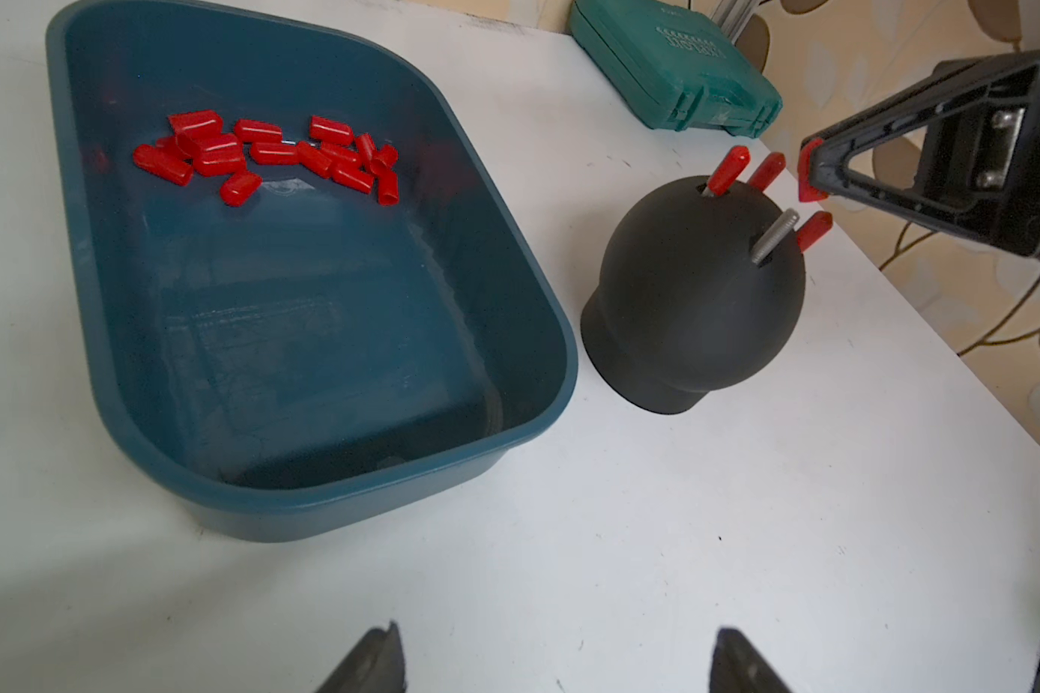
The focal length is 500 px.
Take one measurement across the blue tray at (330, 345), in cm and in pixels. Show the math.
Physical size ≈ 16.9 cm
Edge pixels: (77, 286), (512, 218)
Size in pixels = sqrt((512 - 77)^2 + (286 - 218)^2) = 440 px
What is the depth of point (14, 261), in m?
0.20
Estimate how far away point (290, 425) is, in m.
0.22
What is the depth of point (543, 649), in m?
0.21
